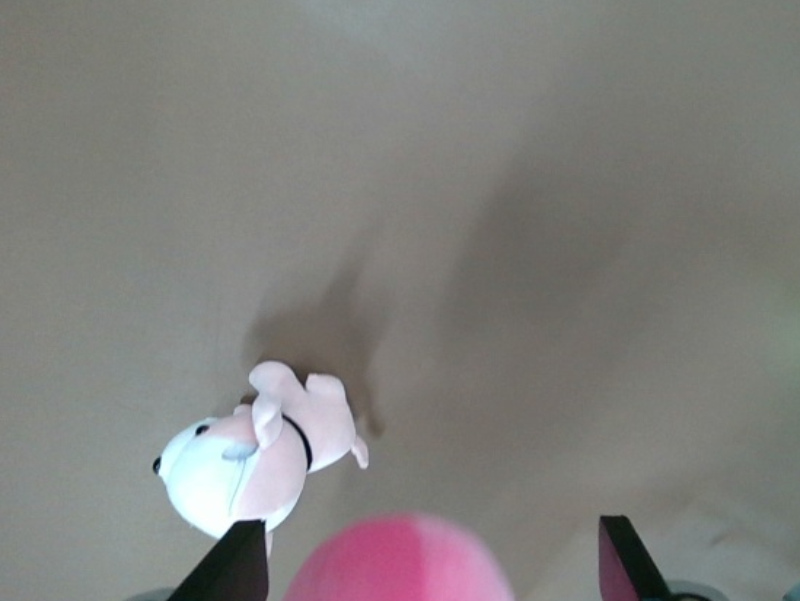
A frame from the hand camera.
The approach-axis offset between the TCP and the toy at (235, 467) is 10 inches.
